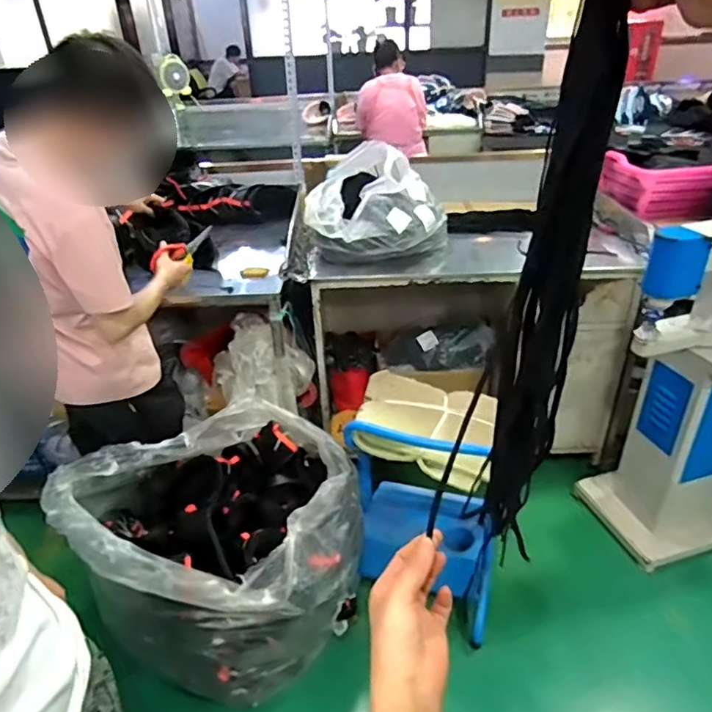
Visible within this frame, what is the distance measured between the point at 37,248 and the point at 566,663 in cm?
158.4

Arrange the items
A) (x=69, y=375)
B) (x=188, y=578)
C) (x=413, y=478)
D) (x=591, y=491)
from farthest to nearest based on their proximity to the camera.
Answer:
(x=591, y=491)
(x=413, y=478)
(x=69, y=375)
(x=188, y=578)

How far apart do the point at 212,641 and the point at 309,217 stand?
1061 millimetres

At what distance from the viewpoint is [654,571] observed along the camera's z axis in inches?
61.94

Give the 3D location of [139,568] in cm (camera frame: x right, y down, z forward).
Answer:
(-41.6, 40.8, 106.0)

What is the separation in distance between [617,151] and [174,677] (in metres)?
2.036

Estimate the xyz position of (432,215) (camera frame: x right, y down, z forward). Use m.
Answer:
(0.233, -0.429, 1.692)

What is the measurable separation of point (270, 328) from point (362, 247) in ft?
1.212

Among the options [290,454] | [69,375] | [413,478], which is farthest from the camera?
[413,478]

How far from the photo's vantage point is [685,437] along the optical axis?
5.004ft

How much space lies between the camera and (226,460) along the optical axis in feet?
4.749

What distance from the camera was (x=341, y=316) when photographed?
7.347 ft

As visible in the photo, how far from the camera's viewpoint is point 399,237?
5.283 ft

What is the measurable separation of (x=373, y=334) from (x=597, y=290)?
0.883 metres

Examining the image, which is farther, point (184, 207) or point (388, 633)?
point (184, 207)

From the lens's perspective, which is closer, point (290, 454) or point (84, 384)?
point (84, 384)

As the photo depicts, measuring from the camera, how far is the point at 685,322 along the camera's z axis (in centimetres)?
149.6

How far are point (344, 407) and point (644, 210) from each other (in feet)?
4.011

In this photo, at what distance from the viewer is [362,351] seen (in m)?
2.088

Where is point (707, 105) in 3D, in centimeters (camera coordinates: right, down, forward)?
(113.1, -80.4, 177.9)

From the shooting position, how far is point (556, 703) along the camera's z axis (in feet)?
4.533

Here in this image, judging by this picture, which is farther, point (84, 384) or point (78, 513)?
point (84, 384)

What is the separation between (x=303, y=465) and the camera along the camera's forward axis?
1440 millimetres
